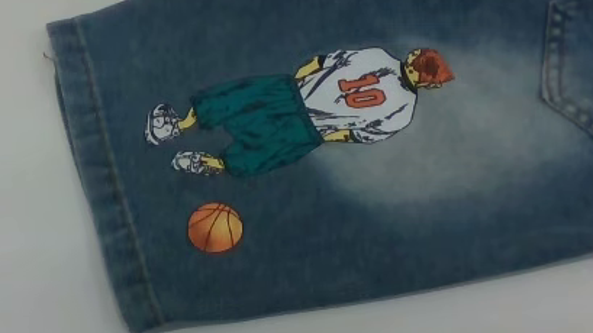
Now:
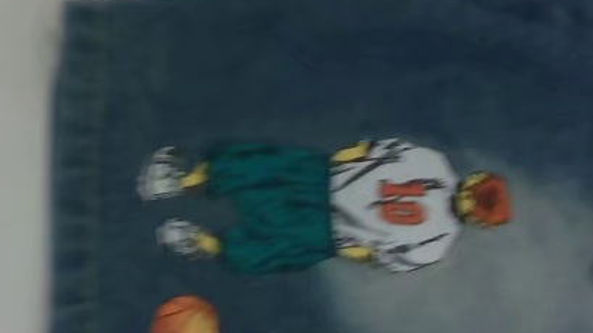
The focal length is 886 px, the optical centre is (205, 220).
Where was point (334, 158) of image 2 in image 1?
[296, 76]
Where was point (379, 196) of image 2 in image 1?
[341, 91]
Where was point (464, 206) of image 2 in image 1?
[412, 78]
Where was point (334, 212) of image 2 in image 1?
[310, 113]
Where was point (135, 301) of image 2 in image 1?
[167, 217]
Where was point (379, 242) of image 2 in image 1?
[353, 124]
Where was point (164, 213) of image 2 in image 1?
[171, 150]
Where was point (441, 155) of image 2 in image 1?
[380, 50]
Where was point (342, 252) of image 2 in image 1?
[327, 138]
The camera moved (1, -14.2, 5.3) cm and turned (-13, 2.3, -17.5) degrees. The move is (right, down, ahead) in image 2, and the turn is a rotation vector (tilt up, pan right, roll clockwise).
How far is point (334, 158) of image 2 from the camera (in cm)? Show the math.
Same point in image 1: (296, 76)
Lens distortion: small
Without the rotation = (296, 76) rotated by (13, -2.3, 17.5) degrees = (338, -106)
Shift in y = -106 - 158 = -264 px
Pixels from centre = -106 - 220 = -326 px
Depth = (focal length * move down - pixels from centre * move ahead) / shift = (886 * (-14.2) - (-326) * 5.3) / (-264) = (-12581.2 - (-1727.8)) / (-264) = -10853.4 / (-264) = 41.1 cm
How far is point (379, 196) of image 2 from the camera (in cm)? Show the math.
Same point in image 1: (341, 91)
Lens distortion: small
Without the rotation = (341, 91) rotated by (13, -2.3, 17.5) degrees = (377, -75)
Shift in y = -75 - 196 = -271 px
Pixels from centre = -75 - 220 = -295 px
Depth = (focal length * move down - pixels from centre * move ahead) / shift = (886 * (-14.2) - (-295) * 5.3) / (-271) = (-12581.2 - (-1563.5)) / (-271) = -11017.7 / (-271) = 40.7 cm
